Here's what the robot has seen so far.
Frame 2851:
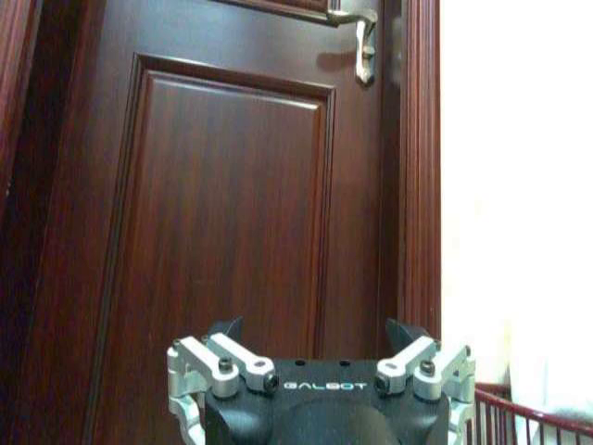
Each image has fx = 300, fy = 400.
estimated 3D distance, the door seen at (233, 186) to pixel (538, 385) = 0.663 m
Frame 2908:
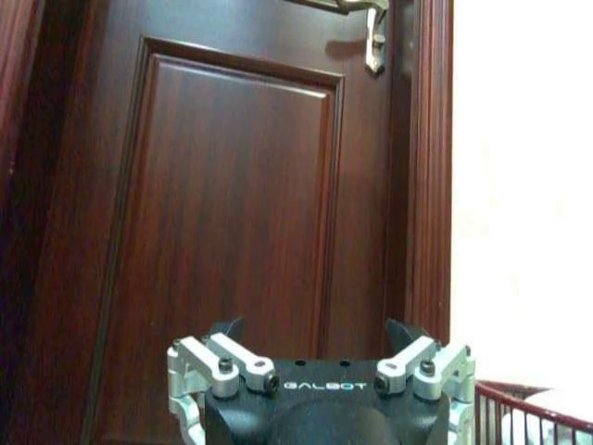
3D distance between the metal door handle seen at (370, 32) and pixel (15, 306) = 0.805 m
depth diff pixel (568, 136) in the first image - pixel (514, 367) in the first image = 0.097 m
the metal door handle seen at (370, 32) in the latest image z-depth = 0.697 m
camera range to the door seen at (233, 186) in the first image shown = 0.641 m
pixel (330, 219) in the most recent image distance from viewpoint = 0.643 m
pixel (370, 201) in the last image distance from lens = 0.659 m
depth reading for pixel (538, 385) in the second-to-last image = 0.562 m
